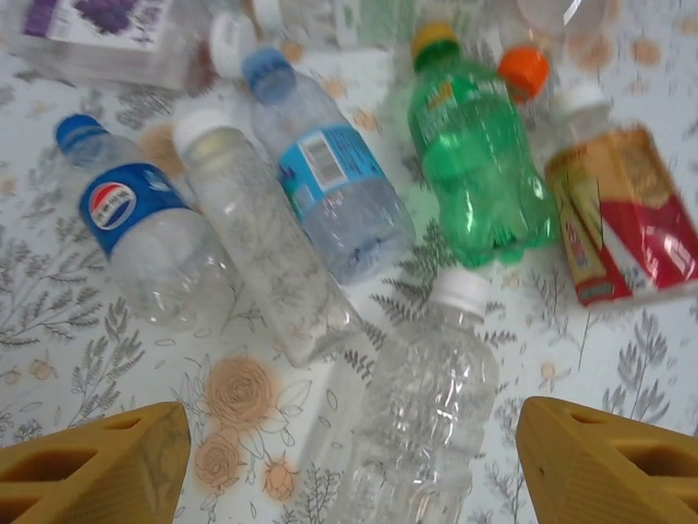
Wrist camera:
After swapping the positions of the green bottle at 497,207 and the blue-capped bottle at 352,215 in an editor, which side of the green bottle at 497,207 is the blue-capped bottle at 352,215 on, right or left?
right
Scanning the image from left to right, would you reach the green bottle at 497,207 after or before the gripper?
after
